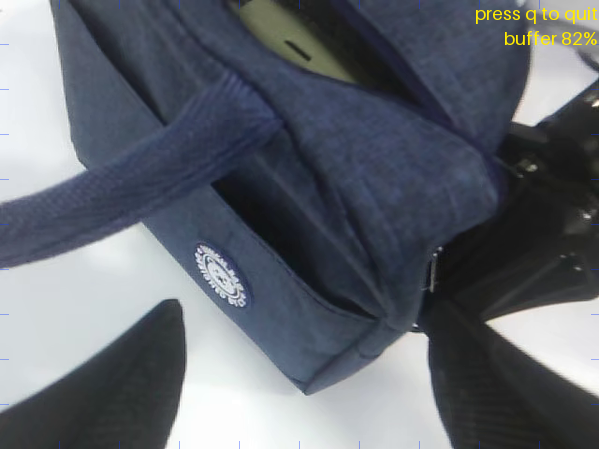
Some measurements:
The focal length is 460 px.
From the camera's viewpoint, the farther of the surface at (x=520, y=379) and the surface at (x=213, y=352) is the surface at (x=213, y=352).
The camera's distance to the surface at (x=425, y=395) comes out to 235 mm.
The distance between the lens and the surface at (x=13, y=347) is 225 mm.
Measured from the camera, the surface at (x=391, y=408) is 229 mm away.
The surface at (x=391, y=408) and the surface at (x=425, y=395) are 19 mm apart.
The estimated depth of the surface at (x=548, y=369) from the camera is 84 mm.
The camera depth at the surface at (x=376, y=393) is 232 mm.
